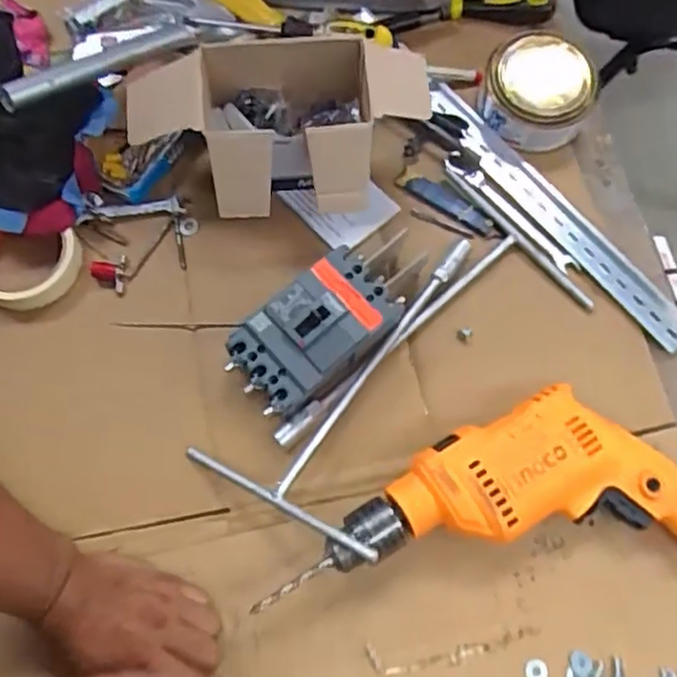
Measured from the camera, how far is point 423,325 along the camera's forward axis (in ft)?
2.071

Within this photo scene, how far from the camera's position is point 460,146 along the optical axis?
695 millimetres

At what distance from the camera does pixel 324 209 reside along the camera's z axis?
63.0 cm

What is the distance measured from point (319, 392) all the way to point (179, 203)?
221 mm

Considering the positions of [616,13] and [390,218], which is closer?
[390,218]

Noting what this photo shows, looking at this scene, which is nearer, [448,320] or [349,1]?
[448,320]

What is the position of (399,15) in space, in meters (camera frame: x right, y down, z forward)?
(0.062, -0.330, 0.740)

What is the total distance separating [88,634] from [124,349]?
0.235 meters

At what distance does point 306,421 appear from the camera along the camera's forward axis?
595mm

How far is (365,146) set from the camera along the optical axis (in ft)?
1.924

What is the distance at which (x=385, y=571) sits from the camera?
21.92 inches

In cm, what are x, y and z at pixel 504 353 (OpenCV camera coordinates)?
(14.4, 1.3, 63.3)

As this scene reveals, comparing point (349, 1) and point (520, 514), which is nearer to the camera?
point (520, 514)

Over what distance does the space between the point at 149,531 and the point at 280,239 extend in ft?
0.900

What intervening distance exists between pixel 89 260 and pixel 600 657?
0.522m

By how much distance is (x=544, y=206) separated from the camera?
675 millimetres

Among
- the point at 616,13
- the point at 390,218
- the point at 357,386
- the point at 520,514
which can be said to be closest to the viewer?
the point at 520,514

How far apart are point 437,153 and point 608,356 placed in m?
0.245

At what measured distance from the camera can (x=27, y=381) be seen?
2.037ft

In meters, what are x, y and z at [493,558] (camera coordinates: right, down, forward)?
(0.119, 0.169, 0.565)

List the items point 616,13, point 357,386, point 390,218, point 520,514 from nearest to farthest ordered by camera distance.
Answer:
point 520,514 → point 357,386 → point 390,218 → point 616,13

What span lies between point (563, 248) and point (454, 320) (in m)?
0.124

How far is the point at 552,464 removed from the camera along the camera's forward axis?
53.8 cm
